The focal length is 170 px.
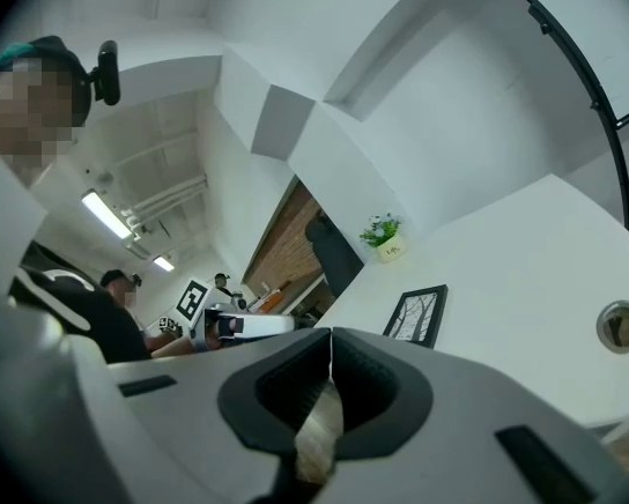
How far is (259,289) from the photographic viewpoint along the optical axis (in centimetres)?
432.1

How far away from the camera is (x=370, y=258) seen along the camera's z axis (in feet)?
3.034

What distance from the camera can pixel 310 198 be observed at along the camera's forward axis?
1.324m

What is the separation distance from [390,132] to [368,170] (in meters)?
0.236

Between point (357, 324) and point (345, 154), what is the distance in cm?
65.6

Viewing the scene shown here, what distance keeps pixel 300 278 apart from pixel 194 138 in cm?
243.4

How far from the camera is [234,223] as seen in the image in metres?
2.499

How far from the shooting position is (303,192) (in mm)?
1337

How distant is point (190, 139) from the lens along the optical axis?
1917 mm

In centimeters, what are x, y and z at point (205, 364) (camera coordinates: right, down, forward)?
(-4.4, 4.4, 5.8)

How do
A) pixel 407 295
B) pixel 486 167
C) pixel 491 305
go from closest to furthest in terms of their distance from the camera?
pixel 491 305 < pixel 407 295 < pixel 486 167

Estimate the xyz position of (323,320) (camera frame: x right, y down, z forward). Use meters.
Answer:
(0.029, 0.253, 0.620)

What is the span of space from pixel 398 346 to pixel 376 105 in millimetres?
910

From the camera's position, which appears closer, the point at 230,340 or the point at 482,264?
the point at 230,340

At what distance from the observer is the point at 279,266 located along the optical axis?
2.544 m

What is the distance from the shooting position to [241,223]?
2291 mm

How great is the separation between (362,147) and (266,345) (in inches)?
29.41

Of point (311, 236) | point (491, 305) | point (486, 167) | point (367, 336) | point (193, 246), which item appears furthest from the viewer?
point (193, 246)

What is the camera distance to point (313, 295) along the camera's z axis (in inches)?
63.35

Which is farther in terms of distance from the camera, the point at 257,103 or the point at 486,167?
the point at 257,103

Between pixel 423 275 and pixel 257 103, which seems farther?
pixel 257 103

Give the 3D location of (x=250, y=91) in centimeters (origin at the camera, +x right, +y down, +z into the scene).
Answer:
(-32.2, -73.7, 62.2)

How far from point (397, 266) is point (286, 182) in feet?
3.165
